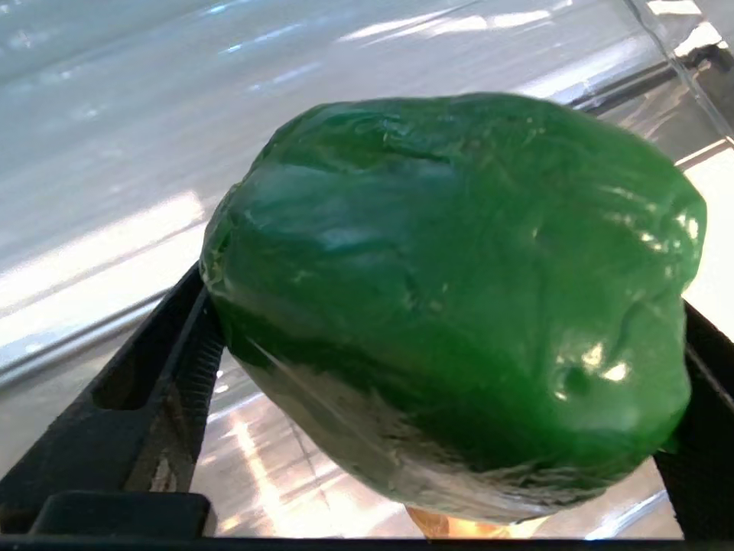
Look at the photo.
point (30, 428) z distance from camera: 23.7cm
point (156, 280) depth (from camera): 22.8cm
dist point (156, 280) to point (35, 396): 8.5cm
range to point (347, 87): 24.6cm
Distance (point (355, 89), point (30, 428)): 22.8cm
